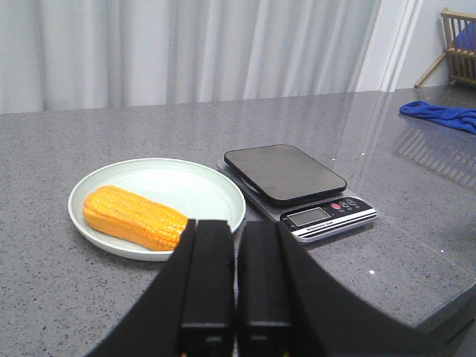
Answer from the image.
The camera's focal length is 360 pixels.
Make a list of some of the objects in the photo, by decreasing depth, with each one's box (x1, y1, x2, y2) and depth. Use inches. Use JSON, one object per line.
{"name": "blue cloth", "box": [399, 101, 476, 135], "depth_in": 36.4}
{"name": "white plate", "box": [68, 158, 245, 261], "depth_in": 19.3}
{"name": "digital kitchen scale", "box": [217, 145, 378, 243], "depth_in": 18.8}
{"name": "yellow corn cob", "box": [83, 185, 187, 251], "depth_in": 14.7}

